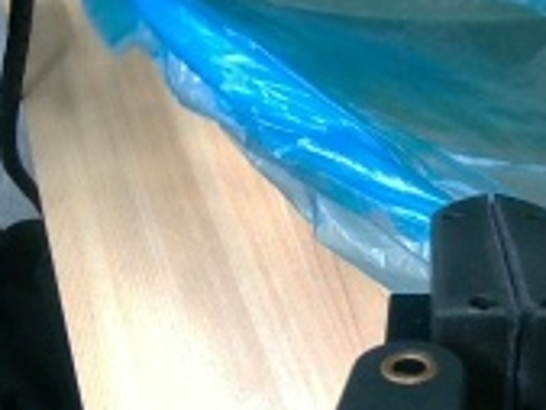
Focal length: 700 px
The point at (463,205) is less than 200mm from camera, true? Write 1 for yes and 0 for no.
1
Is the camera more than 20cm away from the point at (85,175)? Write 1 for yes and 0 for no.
1
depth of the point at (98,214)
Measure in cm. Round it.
37cm.
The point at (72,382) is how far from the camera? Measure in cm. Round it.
It's roughly 35cm from the lens.
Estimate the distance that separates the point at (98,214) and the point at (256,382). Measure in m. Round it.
Just about 0.13m.
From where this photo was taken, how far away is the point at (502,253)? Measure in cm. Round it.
Close to 9cm.
